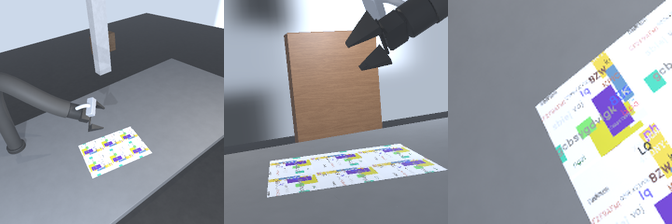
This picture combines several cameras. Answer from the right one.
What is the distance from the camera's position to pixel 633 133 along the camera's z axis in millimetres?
313

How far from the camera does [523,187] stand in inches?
13.99

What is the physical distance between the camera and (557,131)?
354 mm

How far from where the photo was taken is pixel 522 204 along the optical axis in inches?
13.81

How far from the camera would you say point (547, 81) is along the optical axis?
379 mm

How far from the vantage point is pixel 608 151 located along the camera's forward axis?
321 mm
